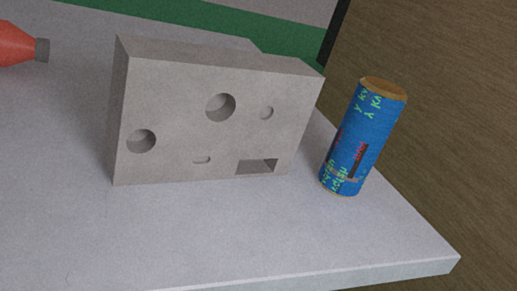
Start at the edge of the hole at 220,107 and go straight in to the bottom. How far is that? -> 2 centimeters
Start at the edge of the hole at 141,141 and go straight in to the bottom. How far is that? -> 2 centimeters
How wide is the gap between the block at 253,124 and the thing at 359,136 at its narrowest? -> 4 centimeters
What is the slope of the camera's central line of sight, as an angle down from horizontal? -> 28 deg
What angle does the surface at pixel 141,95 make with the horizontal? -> 90 deg
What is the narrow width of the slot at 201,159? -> 1 centimeter
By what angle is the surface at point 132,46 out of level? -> 0 deg
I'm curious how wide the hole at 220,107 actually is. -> 3 centimeters
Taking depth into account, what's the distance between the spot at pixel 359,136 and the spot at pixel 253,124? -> 11 centimeters
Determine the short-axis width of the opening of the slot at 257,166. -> 2 centimeters
